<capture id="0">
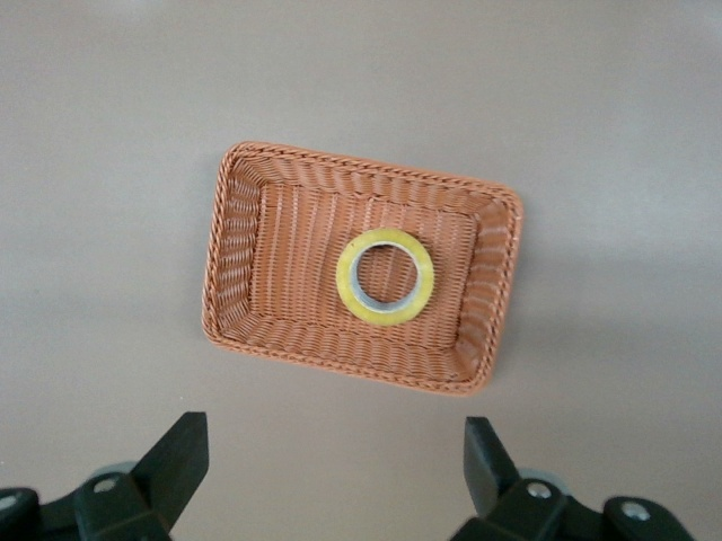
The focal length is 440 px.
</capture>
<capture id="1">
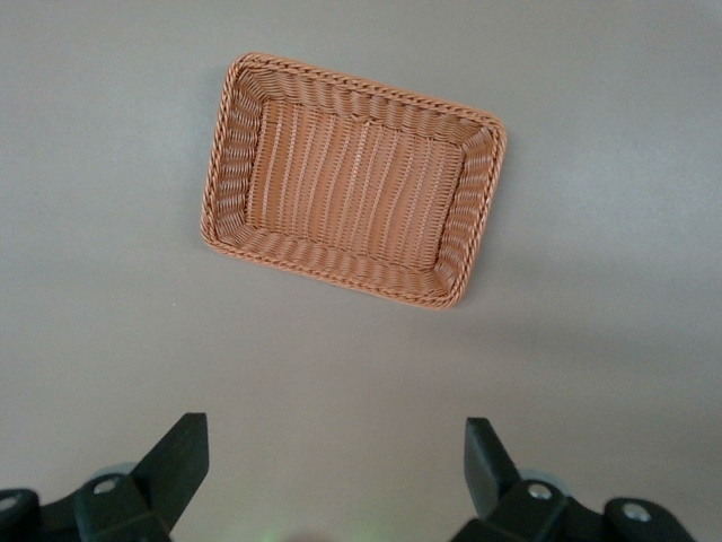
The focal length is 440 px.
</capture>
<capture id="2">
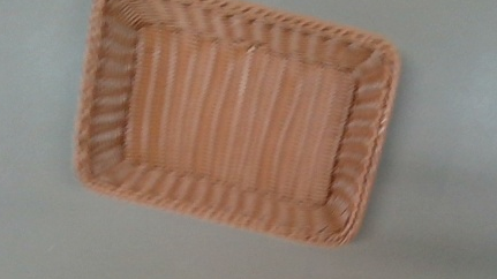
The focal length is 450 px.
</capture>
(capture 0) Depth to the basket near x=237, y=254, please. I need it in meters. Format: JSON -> {"estimate_m": 0.539}
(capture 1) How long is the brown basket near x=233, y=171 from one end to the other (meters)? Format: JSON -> {"estimate_m": 0.344}
